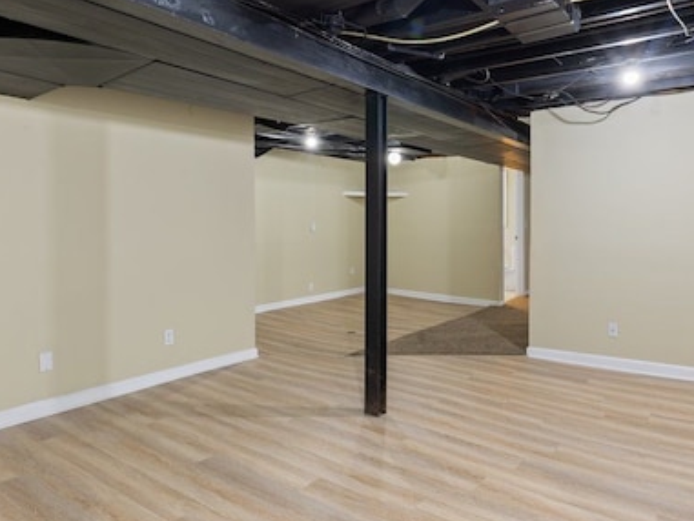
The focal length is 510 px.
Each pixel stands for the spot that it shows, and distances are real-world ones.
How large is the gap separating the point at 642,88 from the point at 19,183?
15.1 feet

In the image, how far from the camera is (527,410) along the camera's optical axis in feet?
11.1

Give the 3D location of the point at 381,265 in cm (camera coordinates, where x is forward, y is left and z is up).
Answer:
(333, -24, -2)

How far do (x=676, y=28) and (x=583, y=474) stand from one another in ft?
8.09

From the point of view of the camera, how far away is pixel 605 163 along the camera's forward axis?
4.19m

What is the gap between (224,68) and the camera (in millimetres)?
2782

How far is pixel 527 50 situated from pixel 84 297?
3486mm

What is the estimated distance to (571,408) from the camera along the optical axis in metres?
3.41

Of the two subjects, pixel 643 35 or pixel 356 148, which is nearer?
pixel 643 35

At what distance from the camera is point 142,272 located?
4.05 metres

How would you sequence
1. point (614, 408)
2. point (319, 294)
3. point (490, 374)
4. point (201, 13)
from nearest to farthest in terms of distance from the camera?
point (201, 13)
point (614, 408)
point (490, 374)
point (319, 294)

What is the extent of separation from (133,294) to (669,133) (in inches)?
174

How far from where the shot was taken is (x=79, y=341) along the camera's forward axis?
374cm

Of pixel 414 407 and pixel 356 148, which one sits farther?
pixel 356 148

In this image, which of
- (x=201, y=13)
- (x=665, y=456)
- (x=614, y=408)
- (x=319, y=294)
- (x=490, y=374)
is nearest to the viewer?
(x=201, y=13)

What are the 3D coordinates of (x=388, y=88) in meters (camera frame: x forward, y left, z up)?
(3.27, -0.29, 1.15)

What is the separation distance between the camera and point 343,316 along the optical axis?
680 cm

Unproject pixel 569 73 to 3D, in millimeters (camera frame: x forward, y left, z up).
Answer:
(3585, -1679, 1409)

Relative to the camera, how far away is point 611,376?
4071mm

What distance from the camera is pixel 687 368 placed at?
154 inches

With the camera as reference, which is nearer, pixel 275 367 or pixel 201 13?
pixel 201 13

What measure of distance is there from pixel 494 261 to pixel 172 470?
559 centimetres

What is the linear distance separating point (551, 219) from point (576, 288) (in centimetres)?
66
